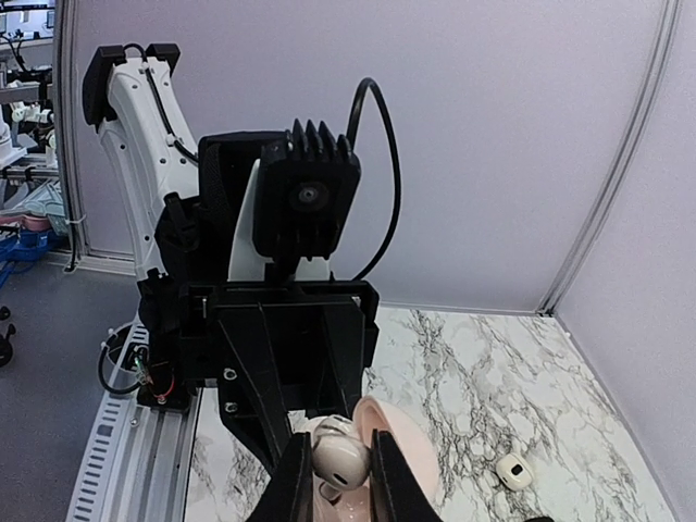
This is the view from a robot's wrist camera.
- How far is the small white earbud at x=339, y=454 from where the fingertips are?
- roughly 0.4 in
